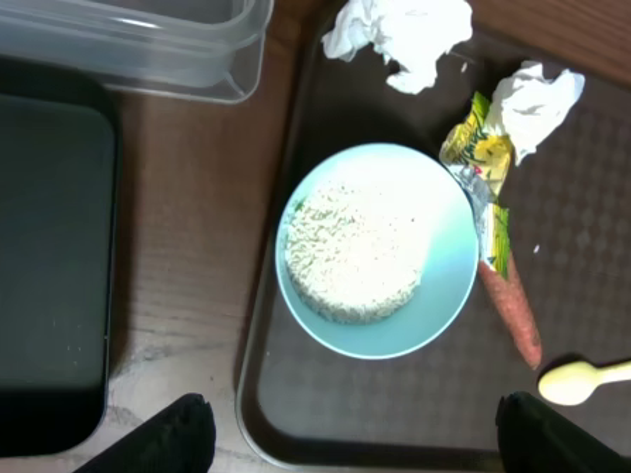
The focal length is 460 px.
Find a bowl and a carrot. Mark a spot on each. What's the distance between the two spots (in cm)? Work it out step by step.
Bowl: pixel (381, 339), depth ≈ 27.4 cm
Carrot: pixel (507, 290), depth ≈ 30.9 cm
Difference in the image plane ≈ 9.1 cm
Depth difference = 30.9 − 27.4 = 3.5 cm
Straight-line distance = √(difference in the image plane² + depth difference²) = √(9.1² + 3.5²) = 9.7 cm
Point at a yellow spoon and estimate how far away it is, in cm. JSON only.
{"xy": [566, 386], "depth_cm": 34.9}
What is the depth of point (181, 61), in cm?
20.6
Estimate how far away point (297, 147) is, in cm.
28.0
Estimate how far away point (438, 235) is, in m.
0.290
